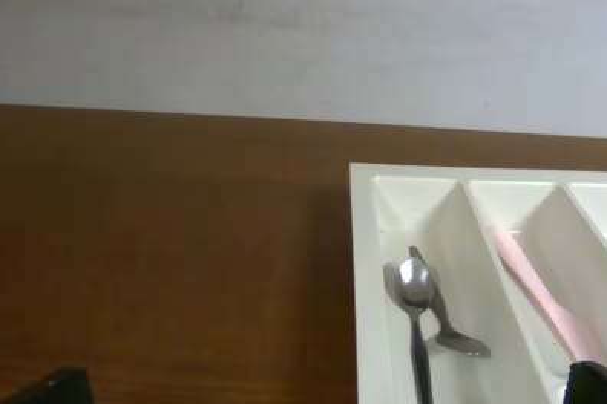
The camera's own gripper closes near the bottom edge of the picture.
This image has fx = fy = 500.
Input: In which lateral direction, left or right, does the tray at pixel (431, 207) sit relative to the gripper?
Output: right
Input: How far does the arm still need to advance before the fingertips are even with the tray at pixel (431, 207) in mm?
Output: 308
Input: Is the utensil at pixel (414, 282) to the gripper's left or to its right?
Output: right
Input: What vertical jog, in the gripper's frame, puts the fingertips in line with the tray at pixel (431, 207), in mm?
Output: 106 down
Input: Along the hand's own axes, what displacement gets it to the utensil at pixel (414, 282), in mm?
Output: 58 right / 126 down / 225 forward
